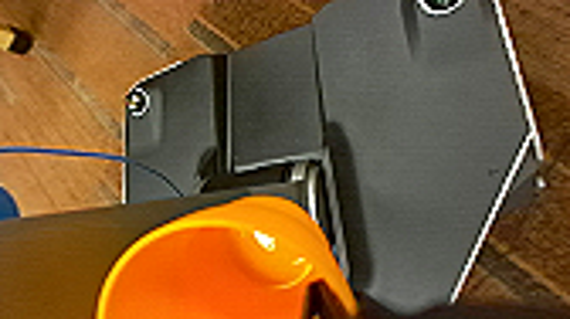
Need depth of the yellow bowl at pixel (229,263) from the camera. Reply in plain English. In this image, the depth of the yellow bowl at pixel (229,263) is roughly 191mm.
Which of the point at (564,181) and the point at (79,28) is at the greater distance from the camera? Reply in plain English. Seen from the camera, of the point at (564,181) and the point at (79,28) the further one is the point at (79,28).
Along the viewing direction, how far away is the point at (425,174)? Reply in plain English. From the lens, the point at (425,174) is about 355mm away.
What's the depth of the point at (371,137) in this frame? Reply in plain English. From the lens, the point at (371,137) is about 383mm away.
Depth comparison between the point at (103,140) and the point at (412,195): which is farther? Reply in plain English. Given the point at (103,140) and the point at (412,195), the farther one from the lens is the point at (103,140).
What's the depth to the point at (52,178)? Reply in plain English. The z-distance from the camera to the point at (52,178) is 1175mm.
